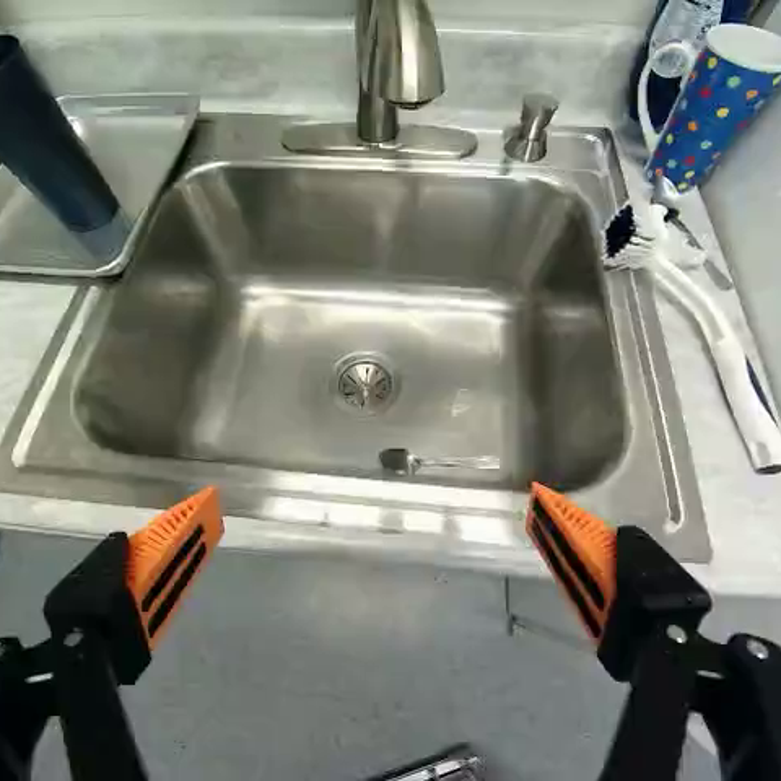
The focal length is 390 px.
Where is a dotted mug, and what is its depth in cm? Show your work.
Location: (721, 113)
Endpoints: (650, 55), (742, 130)
Span in pixels = √((742 - 650)² + (130 - 55)²) = 119 px
Actual span ≈ 12.4 cm
Depth = focal length × actual span / span in pixels = 390 × 12.4 / 119 = 40.6 cm
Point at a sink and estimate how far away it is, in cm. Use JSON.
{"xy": [308, 332], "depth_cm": 65.3}
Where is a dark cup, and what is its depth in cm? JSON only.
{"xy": [21, 129], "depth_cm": 35.7}
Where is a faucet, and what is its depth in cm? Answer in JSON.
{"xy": [396, 74], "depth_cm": 27.4}
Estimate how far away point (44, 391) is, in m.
0.383
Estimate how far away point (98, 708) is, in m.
0.088
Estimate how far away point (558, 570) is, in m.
0.153
